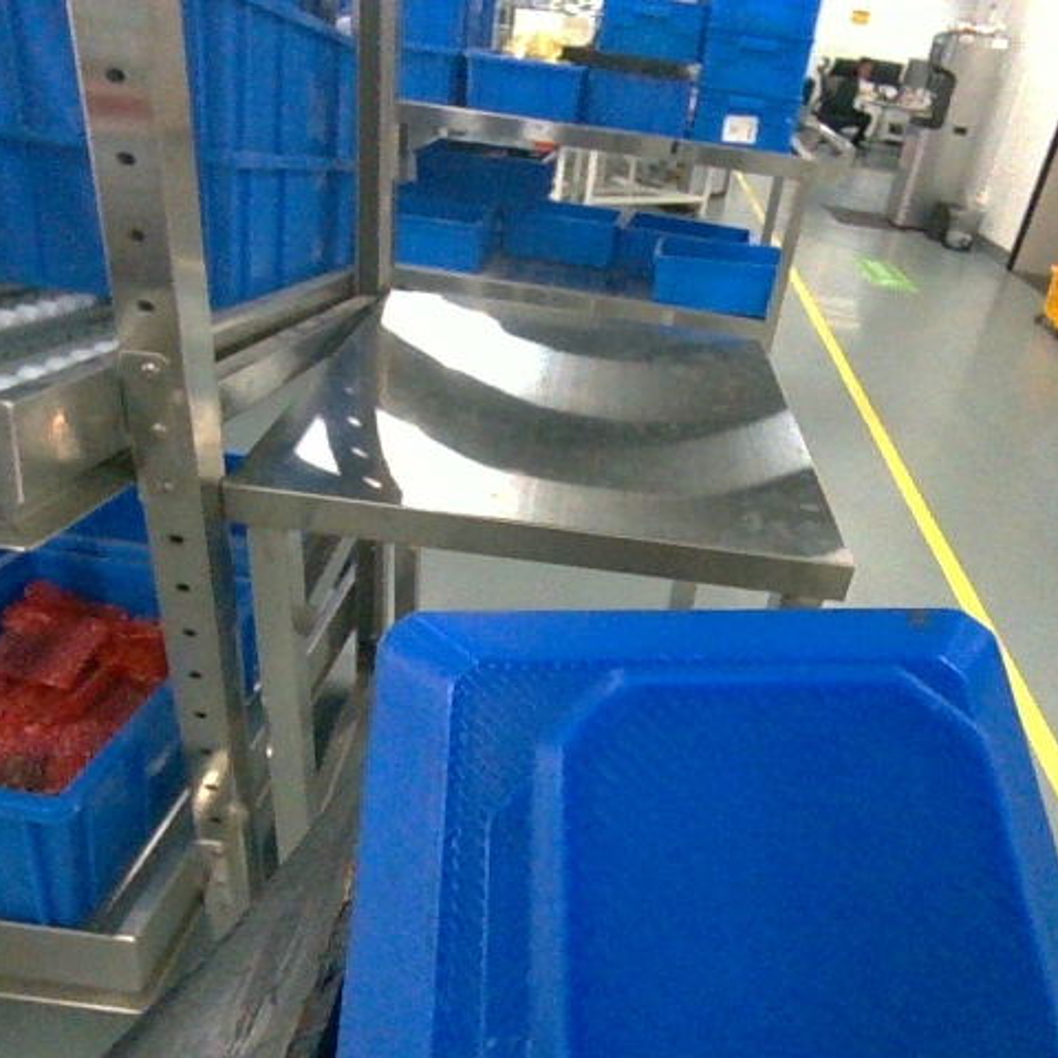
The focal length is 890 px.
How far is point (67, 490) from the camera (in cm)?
62.7
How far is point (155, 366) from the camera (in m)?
0.656
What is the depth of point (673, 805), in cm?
6.3
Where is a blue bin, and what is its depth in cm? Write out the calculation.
Location: (688, 836)
Endpoints: (362, 834), (1048, 834)
Apparent size = 1048 − 362 = 686 px
Physical size ≈ 5.0 cm
Distance = focal length × physical size / apparent size = 890 × 5.0 / 686 = 6.5 cm
